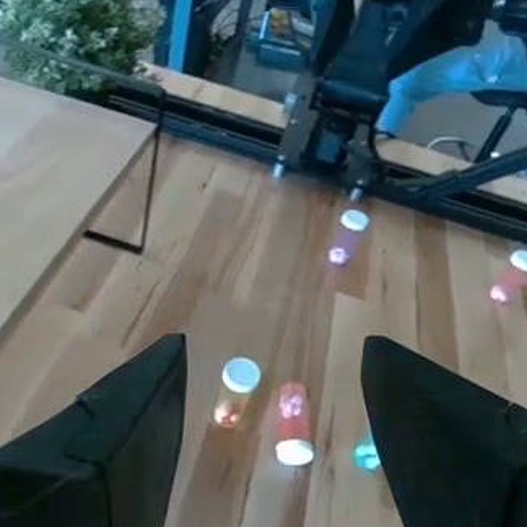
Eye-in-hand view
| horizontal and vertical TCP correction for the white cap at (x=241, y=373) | Left 0.7 centimeters, down 14.9 centimeters. |
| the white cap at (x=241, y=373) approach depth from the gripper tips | 24.2 centimeters. |
